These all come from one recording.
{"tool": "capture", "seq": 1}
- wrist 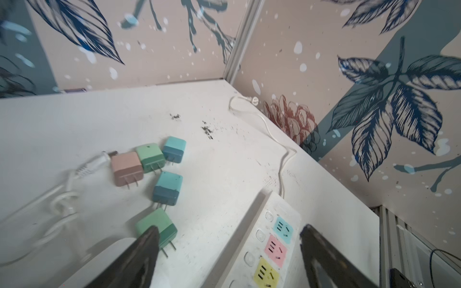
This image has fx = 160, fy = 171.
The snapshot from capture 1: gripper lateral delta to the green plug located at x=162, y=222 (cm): 10 to the left
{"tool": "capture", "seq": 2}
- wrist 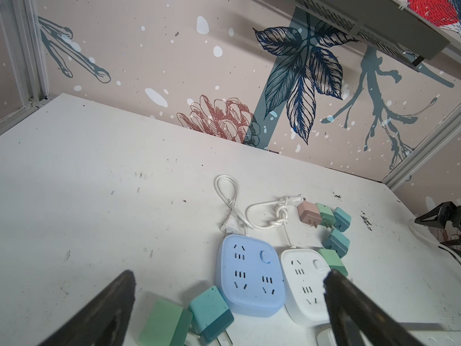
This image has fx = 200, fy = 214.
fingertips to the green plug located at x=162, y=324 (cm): 17
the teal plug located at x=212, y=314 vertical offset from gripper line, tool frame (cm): 16 down
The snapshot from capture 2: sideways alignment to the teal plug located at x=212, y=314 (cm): 2 to the left
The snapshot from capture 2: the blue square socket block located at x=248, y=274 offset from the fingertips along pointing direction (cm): 12
